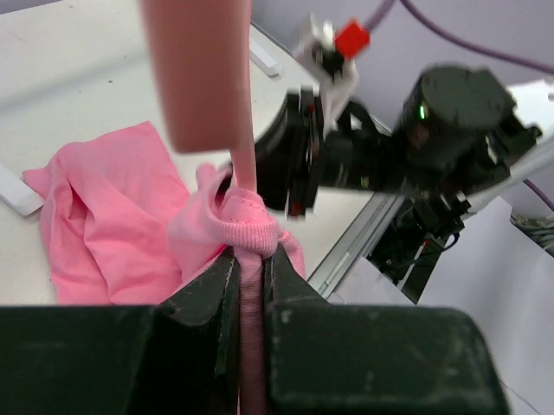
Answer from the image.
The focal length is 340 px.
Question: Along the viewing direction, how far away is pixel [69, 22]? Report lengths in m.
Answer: About 0.629m.

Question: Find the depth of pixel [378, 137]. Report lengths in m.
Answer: Looks like 0.291m.

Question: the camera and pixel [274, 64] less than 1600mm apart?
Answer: Yes.

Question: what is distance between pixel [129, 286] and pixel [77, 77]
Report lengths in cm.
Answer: They're about 38.3cm apart.

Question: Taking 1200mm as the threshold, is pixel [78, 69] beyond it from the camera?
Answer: No.

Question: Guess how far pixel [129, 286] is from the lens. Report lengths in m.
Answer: That's 0.438m.

